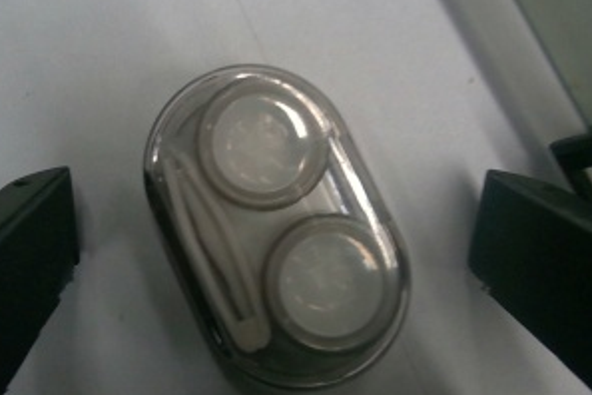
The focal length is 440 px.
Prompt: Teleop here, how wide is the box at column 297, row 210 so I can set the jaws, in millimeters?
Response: Around 43 mm

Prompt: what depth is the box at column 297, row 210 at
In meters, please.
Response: Around 0.083 m

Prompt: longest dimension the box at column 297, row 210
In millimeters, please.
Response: Around 64 mm

